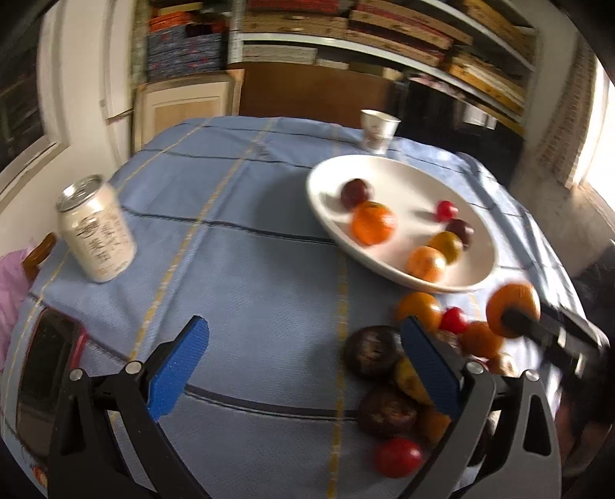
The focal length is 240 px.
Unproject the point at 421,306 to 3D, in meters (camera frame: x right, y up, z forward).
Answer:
(0.091, -0.042, 0.165)

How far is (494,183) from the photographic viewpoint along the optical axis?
1.567 feet

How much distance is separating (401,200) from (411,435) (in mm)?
296

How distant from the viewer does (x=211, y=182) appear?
0.304 metres

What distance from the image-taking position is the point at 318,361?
16.2 centimetres

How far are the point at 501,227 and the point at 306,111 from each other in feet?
3.654

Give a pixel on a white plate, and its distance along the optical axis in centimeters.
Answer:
(327, 180), 29.0 centimeters

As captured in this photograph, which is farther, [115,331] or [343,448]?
[115,331]

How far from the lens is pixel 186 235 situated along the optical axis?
23.1 cm

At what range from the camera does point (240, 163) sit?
350 millimetres

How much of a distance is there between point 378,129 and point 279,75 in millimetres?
928

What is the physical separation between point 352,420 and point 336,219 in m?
0.202

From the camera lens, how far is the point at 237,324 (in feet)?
0.571

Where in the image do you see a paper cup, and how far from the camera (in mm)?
[379,131], 417 mm

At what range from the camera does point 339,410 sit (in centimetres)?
13.6

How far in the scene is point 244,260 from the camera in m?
0.219

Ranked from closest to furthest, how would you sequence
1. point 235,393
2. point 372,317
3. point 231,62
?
1. point 235,393
2. point 372,317
3. point 231,62

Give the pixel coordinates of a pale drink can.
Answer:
(96,227)

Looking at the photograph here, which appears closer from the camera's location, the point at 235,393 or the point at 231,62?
the point at 235,393

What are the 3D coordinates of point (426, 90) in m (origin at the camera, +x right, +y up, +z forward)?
(0.636, 0.847, 0.890)
